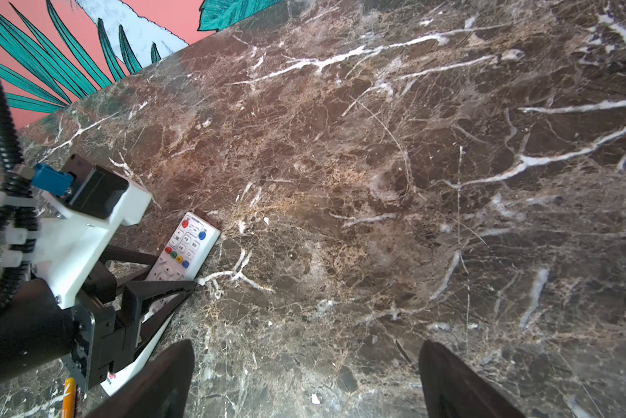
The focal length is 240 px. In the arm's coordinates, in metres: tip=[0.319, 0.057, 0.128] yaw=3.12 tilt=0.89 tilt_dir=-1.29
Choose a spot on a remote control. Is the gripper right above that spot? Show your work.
Remote control: pixel (183, 255)
Going straight down, the gripper lands at: (351, 336)
Gap right in the picture ≈ -0.175 m
Gap up in the picture ≈ 0.075 m
Picture right, in the arm's axes = (cos(yaw), sin(yaw)) = (cos(3.12), sin(3.12)) = (-1.000, 0.022)
Picture up, in the arm's axes = (-sin(yaw), cos(yaw)) = (-0.022, -1.000)
Move = gap right × picture right + gap up × picture up = -0.175 × (-1.000, 0.022) + 0.075 × (-0.022, -1.000) = (0.173, -0.079) m
New position = tip + move = (0.319, 0.057) + (0.173, -0.079) = (0.492, -0.022) m
Length of the move = √(0.173² + (-0.079)²) = 0.190 m
Lined up (within 0.02 m)? 0.190 ≥ 0.02, so no
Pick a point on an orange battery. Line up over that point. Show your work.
Orange battery: pixel (68, 391)
Going straight down, the gripper lands at: (351, 336)
Gap right in the picture ≈ -0.326 m
Gap up in the picture ≈ -0.057 m
Picture right, in the arm's axes = (cos(yaw), sin(yaw)) = (cos(3.12), sin(3.12)) = (-1.000, 0.022)
Picture up, in the arm's axes = (-sin(yaw), cos(yaw)) = (-0.022, -1.000)
Move = gap right × picture right + gap up × picture up = -0.326 × (-1.000, 0.022) + (-0.057) × (-0.022, -1.000) = (0.327, 0.050) m
New position = tip + move = (0.319, 0.057) + (0.327, 0.050) = (0.646, 0.107) m
Length of the move = √(0.327² + 0.050²) = 0.331 m
Lined up already (within 0.02 m)? 0.331 ≥ 0.02, so no
